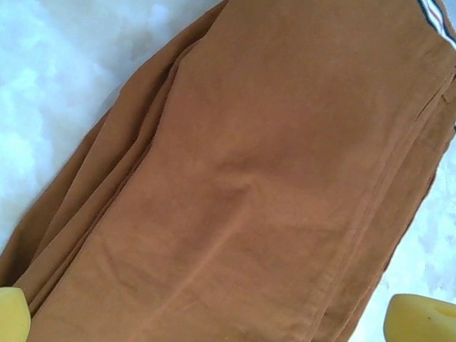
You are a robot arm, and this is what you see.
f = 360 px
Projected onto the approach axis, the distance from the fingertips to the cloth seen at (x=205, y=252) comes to 11.8 cm.
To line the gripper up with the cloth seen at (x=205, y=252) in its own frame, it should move 0.1 cm left and 7.2 cm down.
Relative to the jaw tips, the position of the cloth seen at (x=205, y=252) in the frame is higher.
